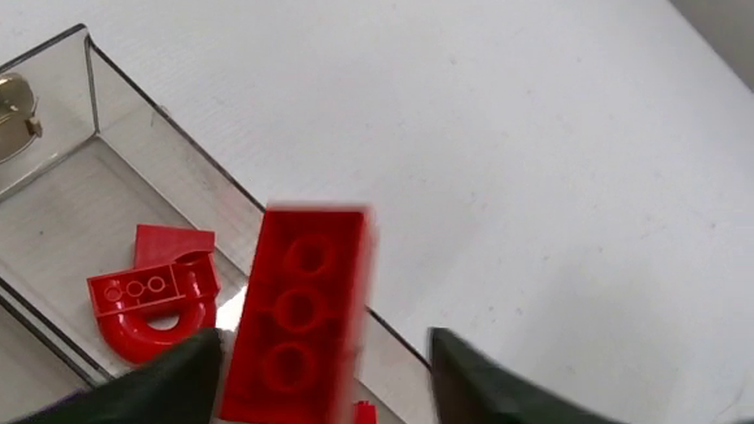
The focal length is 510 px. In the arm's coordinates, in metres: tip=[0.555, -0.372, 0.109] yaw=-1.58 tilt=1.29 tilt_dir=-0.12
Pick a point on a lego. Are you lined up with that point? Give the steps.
Lego: pixel (290, 383)
Going straight down, the gripper lands at: (321, 338)
Error right in the picture ≈ -0.012 m
Error up in the picture ≈ -0.016 m
Picture right, in the arm's axes = (cos(yaw), sin(yaw)) = (cos(-1.58), sin(-1.58)) = (-0.009, -1.000)
Picture up, in the arm's axes = (-sin(yaw), cos(yaw)) = (1.000, -0.009)
Move = error right × picture right + error up × picture up = -0.012 × (-0.009, -1.000) + (-0.016) × (1.000, -0.009) = (-0.016, 0.012) m
Goal = tip + move = (0.555, -0.372) + (-0.016, 0.012) = (0.539, -0.360) m
Distance to move = √((-0.016)² + 0.012²) = 0.02000 m
Lined up (within 0.02 m)? 0.02000 ≥ 0.02, so no
